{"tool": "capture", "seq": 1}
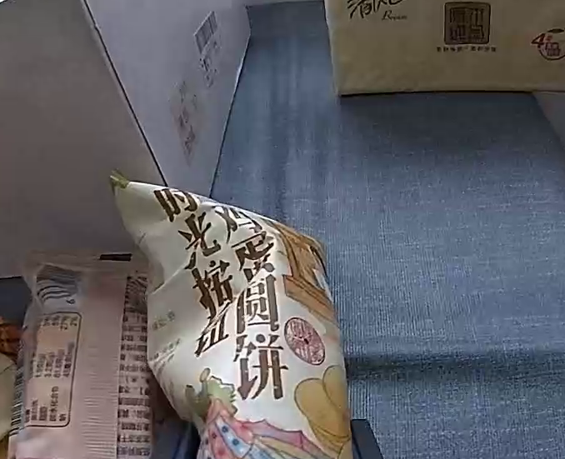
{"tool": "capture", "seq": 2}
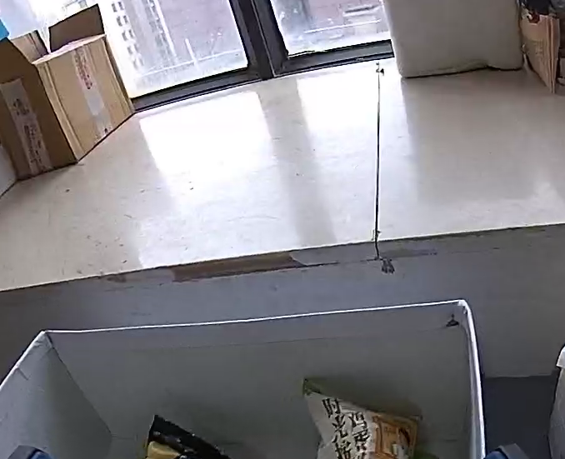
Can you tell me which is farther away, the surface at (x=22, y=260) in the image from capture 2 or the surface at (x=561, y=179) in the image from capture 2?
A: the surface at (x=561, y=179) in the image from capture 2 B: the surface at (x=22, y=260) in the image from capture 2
B

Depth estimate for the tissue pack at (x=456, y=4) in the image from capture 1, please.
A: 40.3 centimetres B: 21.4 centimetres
B

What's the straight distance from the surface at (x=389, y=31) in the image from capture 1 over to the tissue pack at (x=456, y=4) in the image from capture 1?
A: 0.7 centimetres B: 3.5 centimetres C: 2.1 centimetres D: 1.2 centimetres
B

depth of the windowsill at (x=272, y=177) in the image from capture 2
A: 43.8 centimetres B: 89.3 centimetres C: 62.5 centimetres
A

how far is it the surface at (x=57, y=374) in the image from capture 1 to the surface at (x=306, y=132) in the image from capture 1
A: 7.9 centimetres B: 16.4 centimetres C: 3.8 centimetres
B

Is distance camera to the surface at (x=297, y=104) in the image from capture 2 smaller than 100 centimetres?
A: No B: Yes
B

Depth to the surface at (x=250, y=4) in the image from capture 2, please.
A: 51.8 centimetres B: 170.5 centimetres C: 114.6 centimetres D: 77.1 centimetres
D

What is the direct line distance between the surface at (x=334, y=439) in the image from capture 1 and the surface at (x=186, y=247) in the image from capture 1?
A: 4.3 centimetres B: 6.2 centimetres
B

